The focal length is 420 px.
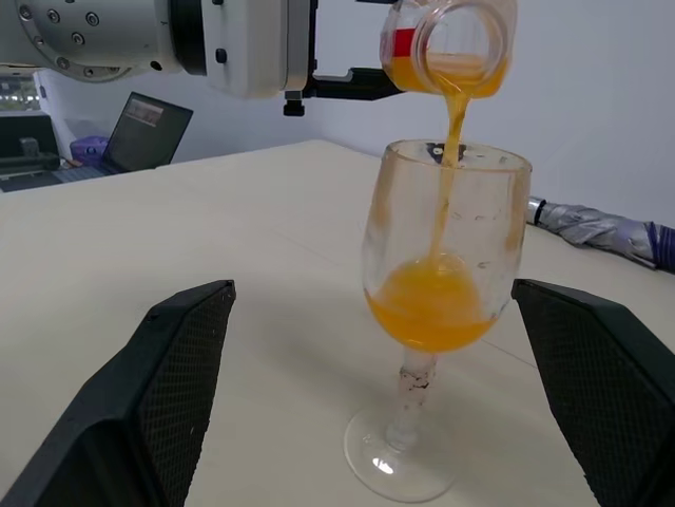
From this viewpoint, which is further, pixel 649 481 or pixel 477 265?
pixel 477 265

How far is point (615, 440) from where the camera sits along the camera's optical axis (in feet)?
0.220

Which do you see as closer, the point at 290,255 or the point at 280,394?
the point at 280,394

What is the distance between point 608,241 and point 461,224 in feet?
1.499

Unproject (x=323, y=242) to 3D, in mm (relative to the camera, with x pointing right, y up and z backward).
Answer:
(-9, 13, -491)

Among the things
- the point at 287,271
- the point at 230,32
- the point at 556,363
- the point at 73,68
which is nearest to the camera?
the point at 556,363

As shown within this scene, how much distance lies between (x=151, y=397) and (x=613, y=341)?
73mm

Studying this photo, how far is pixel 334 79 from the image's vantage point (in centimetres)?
22.4

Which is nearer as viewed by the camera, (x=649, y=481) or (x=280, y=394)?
(x=649, y=481)

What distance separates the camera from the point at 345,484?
227mm

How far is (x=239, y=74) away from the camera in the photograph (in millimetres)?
157

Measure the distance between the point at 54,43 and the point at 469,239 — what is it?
0.216m

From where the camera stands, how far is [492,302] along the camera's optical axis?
17.0cm

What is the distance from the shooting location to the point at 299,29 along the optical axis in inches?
6.22

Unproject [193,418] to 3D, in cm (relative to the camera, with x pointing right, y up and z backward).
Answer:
(-2.5, -3.0, -7.5)

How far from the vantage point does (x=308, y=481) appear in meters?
0.227

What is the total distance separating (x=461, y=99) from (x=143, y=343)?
135mm

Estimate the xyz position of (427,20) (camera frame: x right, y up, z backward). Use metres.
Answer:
(0.034, 0.082, -0.146)

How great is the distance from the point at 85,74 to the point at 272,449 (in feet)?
0.753

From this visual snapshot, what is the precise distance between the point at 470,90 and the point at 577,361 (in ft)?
0.354

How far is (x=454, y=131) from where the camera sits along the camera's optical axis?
155mm

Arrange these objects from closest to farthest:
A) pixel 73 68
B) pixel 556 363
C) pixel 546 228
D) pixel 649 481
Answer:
1. pixel 649 481
2. pixel 556 363
3. pixel 73 68
4. pixel 546 228

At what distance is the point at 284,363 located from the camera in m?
0.307
